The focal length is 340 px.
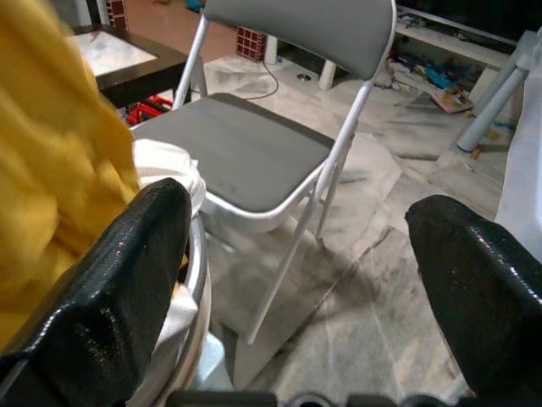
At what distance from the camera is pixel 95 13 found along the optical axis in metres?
1.06

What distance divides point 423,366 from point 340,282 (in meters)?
0.29

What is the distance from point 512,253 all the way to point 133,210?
8.0 centimetres

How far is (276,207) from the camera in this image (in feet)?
2.02

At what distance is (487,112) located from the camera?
1505 mm

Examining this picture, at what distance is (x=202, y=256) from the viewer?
11.99 inches

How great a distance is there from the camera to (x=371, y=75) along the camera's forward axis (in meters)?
0.68

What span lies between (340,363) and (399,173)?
0.86 m

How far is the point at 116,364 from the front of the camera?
0.217ft

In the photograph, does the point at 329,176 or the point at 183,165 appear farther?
the point at 329,176

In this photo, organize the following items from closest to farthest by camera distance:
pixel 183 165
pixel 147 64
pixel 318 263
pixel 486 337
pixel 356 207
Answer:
pixel 486 337 → pixel 183 165 → pixel 147 64 → pixel 318 263 → pixel 356 207

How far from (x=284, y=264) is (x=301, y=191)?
0.633ft

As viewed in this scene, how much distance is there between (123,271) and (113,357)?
17 mm

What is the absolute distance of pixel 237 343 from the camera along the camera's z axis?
0.86 metres

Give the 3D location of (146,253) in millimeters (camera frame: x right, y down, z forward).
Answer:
(-26, 11, 71)

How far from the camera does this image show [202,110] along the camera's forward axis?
84.0 centimetres

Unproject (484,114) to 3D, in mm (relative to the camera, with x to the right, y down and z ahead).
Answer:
(938, -383, 1516)

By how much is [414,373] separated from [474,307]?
3.087 ft

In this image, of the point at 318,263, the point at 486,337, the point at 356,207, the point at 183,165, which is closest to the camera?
the point at 486,337

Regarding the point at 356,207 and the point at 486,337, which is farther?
the point at 356,207

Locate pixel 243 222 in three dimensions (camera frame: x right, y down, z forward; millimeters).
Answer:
(-49, 37, 599)

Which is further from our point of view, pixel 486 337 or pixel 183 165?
pixel 183 165

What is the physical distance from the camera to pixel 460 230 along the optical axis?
0.08m
